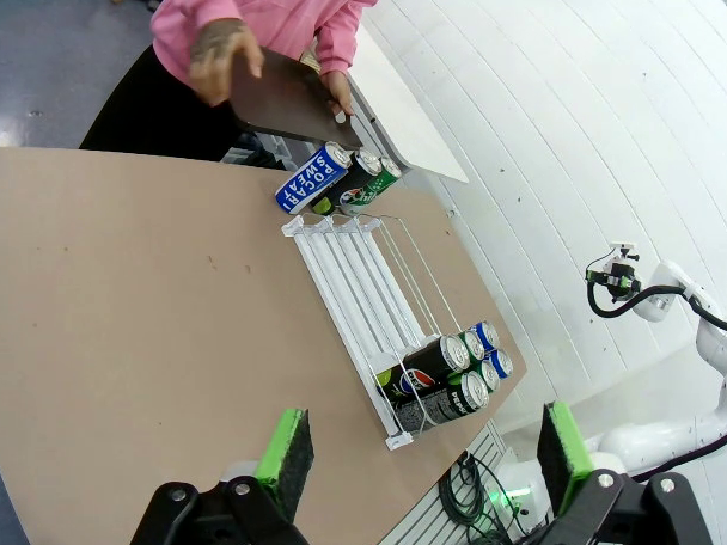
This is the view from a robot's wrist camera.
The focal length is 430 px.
Query: Does pixel (114, 238) fall at a range of less than 800 millimetres from the camera?
[A] Yes [B] No
Result: A
Query: From the camera, how far is pixel (75, 463)?
[A] 294 millimetres [B] 616 millimetres
Result: A
Query: What's the camera depth reading for pixel (362, 387)?
[A] 623 millimetres [B] 885 millimetres [C] 1786 millimetres [D] 1257 millimetres
Result: A
Query: quick q: pixel (30, 507) under 600 millimetres from the cam?
[A] No [B] Yes
Result: B
Query: At what distance from the camera does pixel (710, 182) appear?
[A] 9091 millimetres [B] 4925 millimetres [C] 1445 millimetres [D] 2667 millimetres
Result: C
